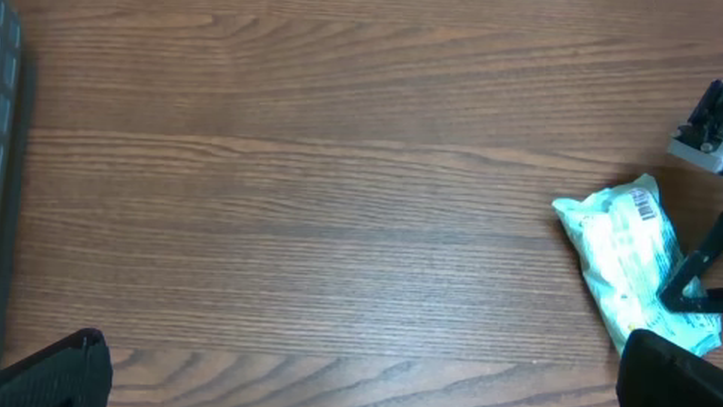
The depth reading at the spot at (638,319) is 12.7 in.
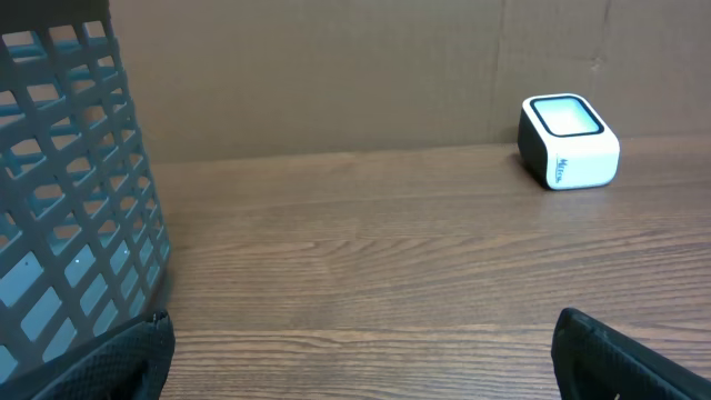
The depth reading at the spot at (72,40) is 8.6 in.
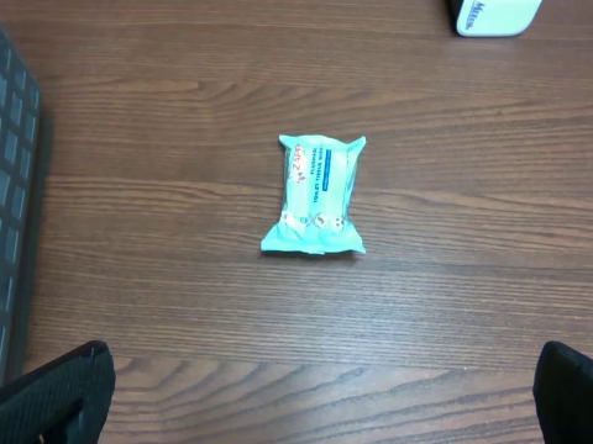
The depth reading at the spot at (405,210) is 14.7 in.
